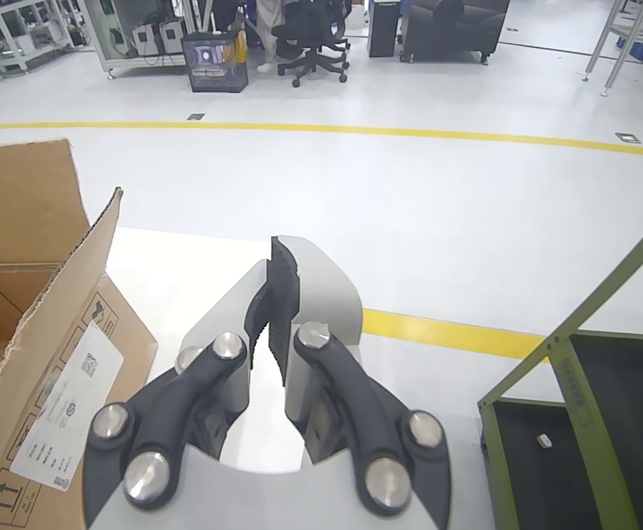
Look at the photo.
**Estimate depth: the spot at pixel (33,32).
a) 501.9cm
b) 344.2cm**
b

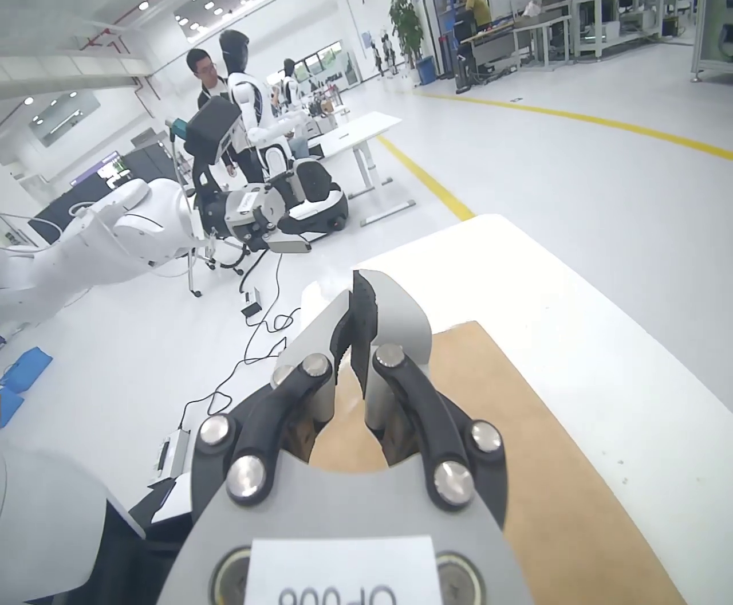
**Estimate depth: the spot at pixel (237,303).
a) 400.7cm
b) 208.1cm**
b

